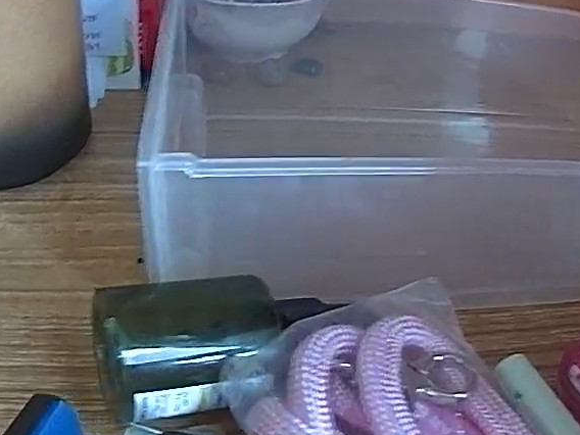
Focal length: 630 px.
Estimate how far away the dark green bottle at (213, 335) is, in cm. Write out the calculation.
Real size ≈ 3.8 cm
Opposite edges: (208, 277), (221, 406)
Apparent size = sqrt((221 - 208)^2 + (406 - 277)^2) = 130 px
Depth = focal length * real size / apparent size = 630 * 3.8 / 130 = 18.4 cm
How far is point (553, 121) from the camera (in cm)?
37.5
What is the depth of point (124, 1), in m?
0.308
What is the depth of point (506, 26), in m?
0.333
